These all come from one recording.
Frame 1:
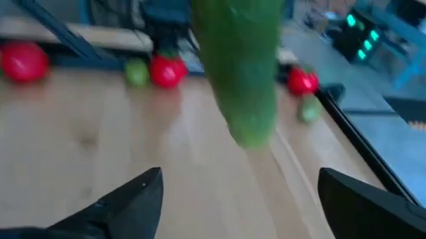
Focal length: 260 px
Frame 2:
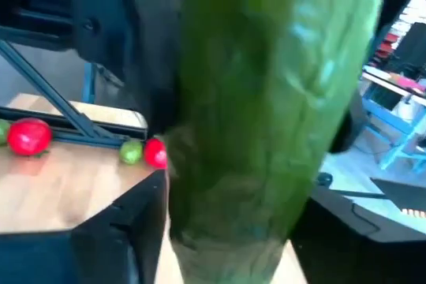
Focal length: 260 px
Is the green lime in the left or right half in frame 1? left
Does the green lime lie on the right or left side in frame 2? left
